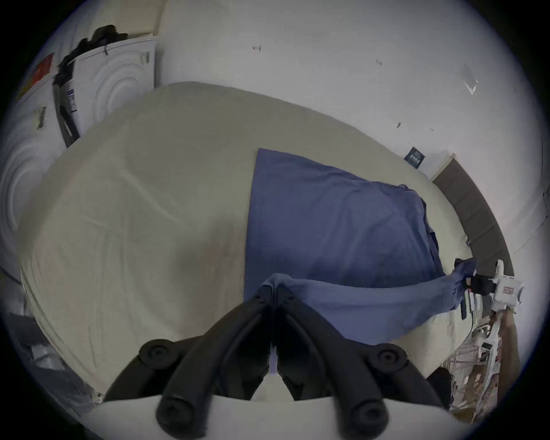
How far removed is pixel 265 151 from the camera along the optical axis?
0.343 m

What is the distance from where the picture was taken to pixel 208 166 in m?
0.275

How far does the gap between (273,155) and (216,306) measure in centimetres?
30.9

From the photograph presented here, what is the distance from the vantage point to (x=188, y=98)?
1.526 ft

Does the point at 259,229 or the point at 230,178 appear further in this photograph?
the point at 230,178

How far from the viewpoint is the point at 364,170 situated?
17.89 inches

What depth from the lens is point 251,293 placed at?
18.1 centimetres

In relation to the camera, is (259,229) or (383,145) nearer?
(259,229)

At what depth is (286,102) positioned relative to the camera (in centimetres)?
69.4

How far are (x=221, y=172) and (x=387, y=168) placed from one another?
0.646 meters

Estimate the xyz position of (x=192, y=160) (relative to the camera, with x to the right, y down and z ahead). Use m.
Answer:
(-0.160, -0.117, 0.274)

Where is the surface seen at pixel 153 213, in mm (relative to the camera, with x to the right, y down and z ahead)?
(-180, -11, 196)

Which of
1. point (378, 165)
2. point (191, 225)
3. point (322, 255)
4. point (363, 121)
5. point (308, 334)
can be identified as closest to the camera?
point (308, 334)

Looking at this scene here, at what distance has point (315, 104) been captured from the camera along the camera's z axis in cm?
76.9

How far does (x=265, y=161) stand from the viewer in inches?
12.64

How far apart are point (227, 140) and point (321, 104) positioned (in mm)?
753

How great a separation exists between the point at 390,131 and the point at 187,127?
1.140 meters

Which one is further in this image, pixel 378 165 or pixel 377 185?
pixel 378 165

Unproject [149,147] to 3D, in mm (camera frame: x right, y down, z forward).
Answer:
(-278, -162, 263)

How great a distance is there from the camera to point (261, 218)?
24.5 cm

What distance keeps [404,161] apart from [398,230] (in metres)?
0.890

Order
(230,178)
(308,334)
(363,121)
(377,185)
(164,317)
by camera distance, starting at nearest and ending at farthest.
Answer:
(308,334) → (164,317) → (230,178) → (377,185) → (363,121)

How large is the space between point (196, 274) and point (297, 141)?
1.358 ft
